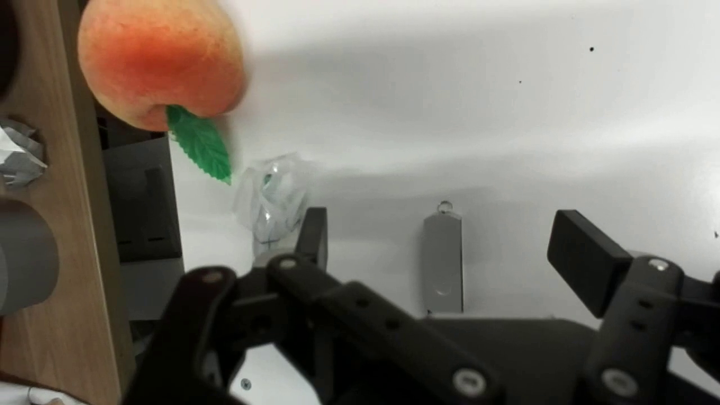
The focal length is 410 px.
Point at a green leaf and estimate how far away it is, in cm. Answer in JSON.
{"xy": [198, 138], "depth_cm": 21.8}
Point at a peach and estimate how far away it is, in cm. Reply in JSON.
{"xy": [158, 45], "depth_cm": 17.6}
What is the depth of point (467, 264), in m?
0.205
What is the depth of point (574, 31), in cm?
17.7
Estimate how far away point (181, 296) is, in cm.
9.9
